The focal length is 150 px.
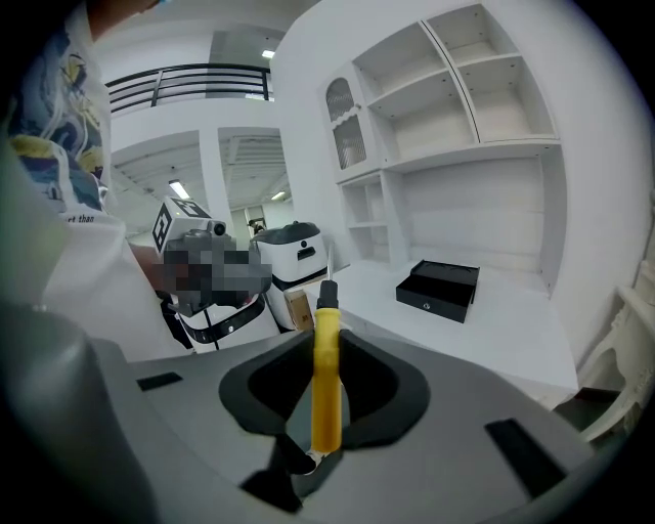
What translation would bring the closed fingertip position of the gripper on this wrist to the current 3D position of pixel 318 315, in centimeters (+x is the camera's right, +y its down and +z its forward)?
(0.0, -0.9, 0.9)

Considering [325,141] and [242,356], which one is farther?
[325,141]

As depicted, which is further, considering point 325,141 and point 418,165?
point 325,141

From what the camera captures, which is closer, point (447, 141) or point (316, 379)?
point (316, 379)

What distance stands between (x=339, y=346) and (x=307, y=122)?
1771mm

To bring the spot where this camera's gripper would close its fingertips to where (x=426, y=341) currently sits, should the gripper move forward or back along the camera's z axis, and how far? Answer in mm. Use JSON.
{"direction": "forward", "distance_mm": 220}

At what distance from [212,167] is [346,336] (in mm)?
1982

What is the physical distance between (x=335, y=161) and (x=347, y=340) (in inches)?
35.67

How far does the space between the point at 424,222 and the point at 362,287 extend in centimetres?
49.8

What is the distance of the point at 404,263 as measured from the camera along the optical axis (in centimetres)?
80.6

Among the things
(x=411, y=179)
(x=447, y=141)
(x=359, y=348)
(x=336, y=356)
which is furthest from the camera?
(x=411, y=179)

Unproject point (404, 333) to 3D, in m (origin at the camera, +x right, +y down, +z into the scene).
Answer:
(0.209, 0.203, 0.373)

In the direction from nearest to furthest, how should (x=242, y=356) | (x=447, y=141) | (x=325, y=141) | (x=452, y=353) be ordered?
(x=242, y=356) → (x=452, y=353) → (x=447, y=141) → (x=325, y=141)

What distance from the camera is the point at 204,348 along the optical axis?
682 mm

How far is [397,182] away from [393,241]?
0.306 meters

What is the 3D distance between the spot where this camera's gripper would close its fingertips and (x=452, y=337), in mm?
410

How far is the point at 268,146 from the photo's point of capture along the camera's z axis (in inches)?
92.17

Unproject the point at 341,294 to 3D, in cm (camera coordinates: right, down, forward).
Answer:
(5.6, 15.2, 65.4)

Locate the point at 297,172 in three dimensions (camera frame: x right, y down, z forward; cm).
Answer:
(-34.7, -97.6, 158.7)

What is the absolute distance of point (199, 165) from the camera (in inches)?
79.77

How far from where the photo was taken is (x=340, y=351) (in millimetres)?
103

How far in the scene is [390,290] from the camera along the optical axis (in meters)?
0.601

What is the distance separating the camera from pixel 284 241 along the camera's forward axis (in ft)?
3.600

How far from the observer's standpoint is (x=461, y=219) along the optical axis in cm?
59.4

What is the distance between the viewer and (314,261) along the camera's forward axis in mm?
1245

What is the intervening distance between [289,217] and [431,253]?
4.829 m

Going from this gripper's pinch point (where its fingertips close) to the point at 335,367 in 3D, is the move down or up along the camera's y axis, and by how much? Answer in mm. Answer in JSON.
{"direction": "down", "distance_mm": 29}
